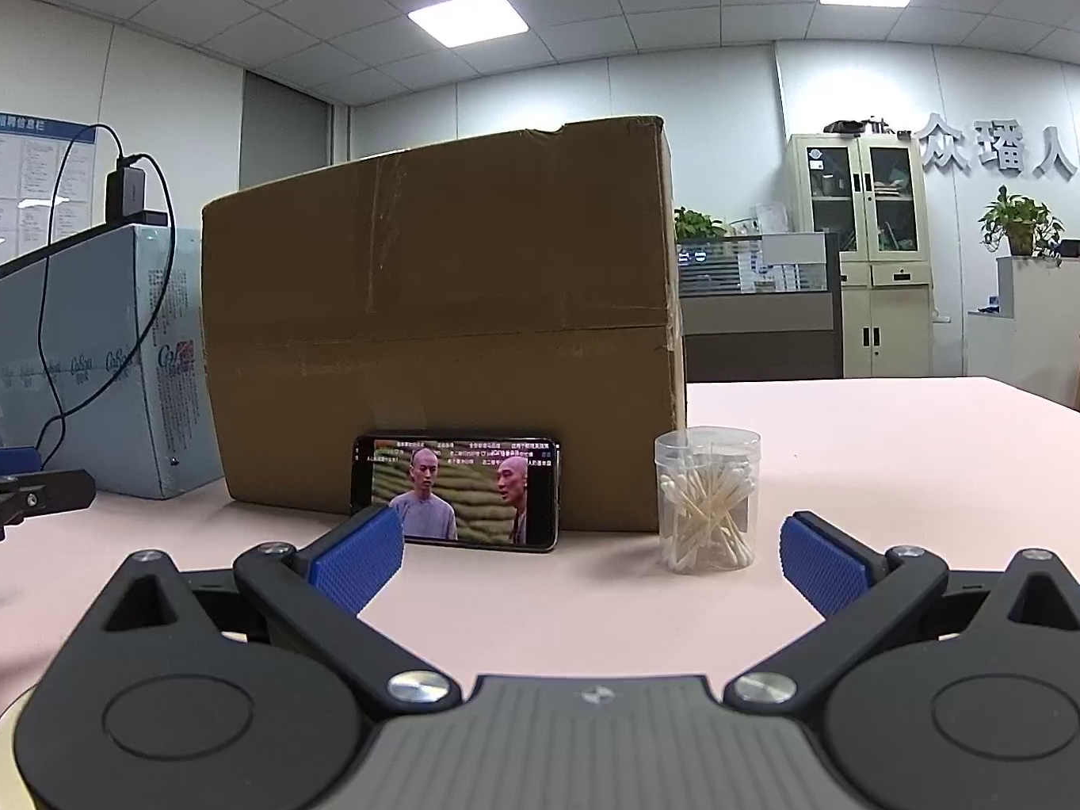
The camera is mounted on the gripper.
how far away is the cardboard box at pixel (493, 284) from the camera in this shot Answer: 424 mm.
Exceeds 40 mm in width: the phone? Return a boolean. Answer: True
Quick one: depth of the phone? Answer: 419 mm.
